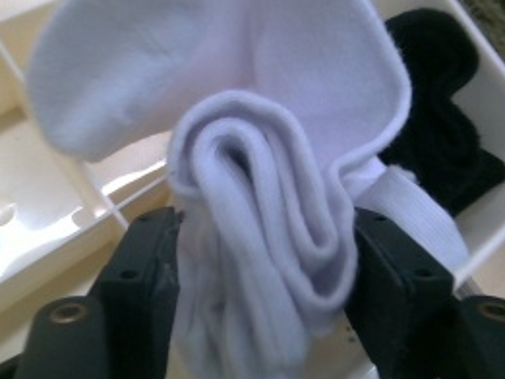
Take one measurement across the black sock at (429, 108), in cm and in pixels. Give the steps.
Real size ≈ 6.2 cm
Opposite edges: (405, 12), (456, 214)
Size in the image = √((456 - 405)² + (214 - 12)²) = 208 px
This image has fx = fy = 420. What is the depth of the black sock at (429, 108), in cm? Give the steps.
Distance from the camera = focal length · real size / size in the image = 420 · 6.2 / 208 = 12.5 cm
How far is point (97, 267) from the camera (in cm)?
15.5
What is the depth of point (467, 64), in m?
0.127
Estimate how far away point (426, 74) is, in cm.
13.0
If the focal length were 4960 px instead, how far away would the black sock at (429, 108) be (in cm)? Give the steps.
Distance from the camera = focal length · real size / size in the image = 4960 · 6.2 / 208 = 147.8 cm
